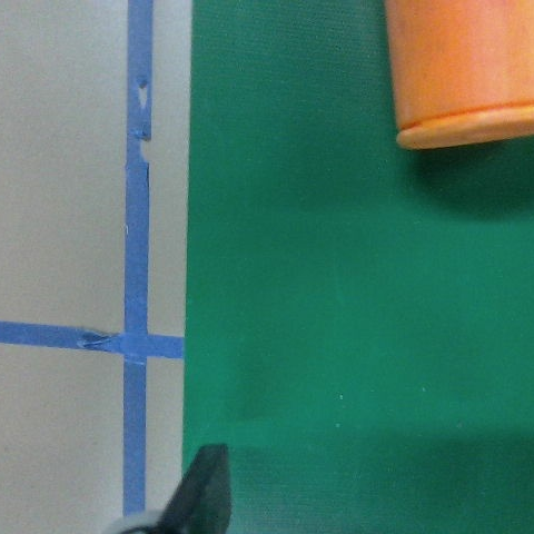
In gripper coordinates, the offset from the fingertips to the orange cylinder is two centimetres right, eleven centimetres up and four centimetres back.
